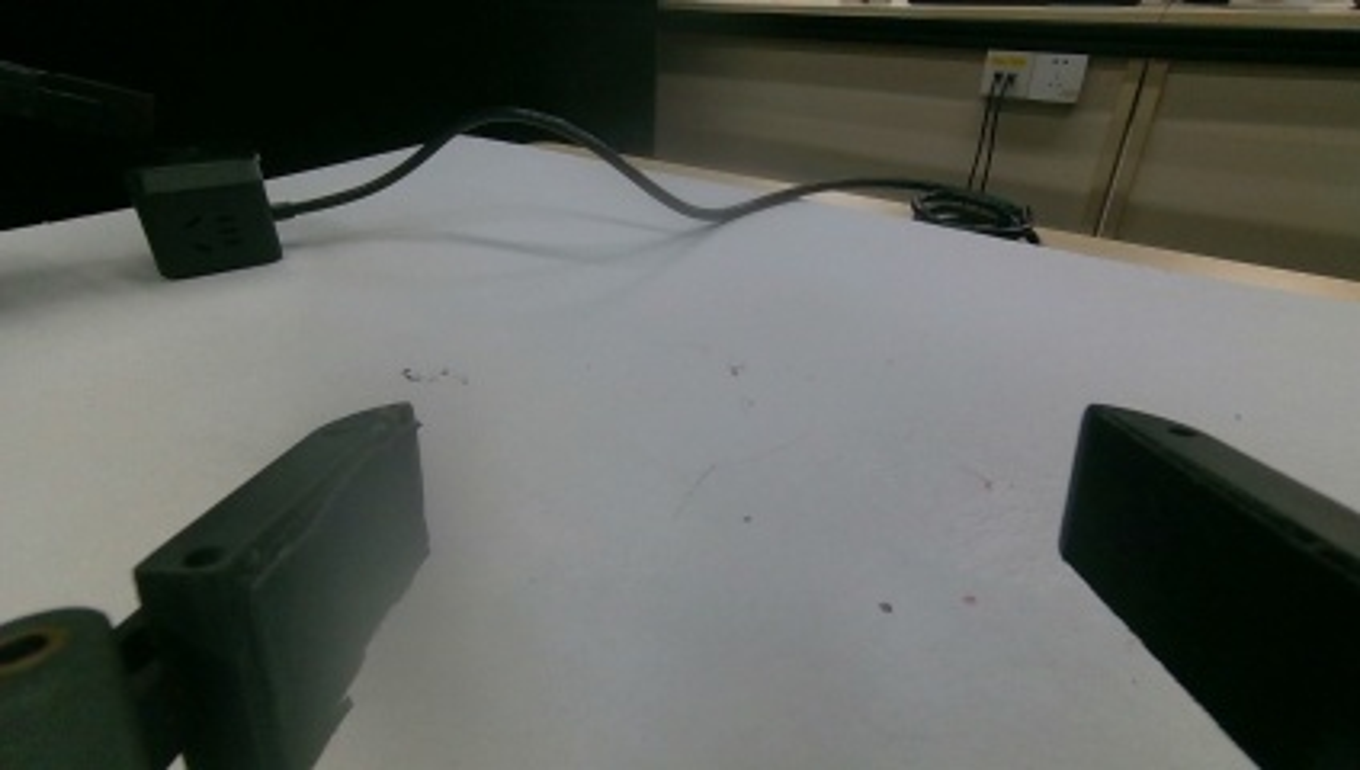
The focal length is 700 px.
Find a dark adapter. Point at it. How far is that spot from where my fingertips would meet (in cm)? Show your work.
Where the fingertips would meet: pixel (734, 425), depth ≈ 11.2 cm
Dark adapter: pixel (200, 200), depth ≈ 35.5 cm
Ahead = object depth - fingertip depth = 35.5 - 11.2 = 24.3 cm
Right of the fingertips ≈ -25.4 cm
Down from the fingertips ≈ -10.1 cm
Total distance = sqrt(ahead^2 + right^2 + down^2) = sqrt(24.3^2 + (-25.4)^2 + (-10.1)^2) = 36.6 cm
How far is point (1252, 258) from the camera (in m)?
1.19
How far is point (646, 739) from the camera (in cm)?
14.6
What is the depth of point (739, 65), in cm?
162.2
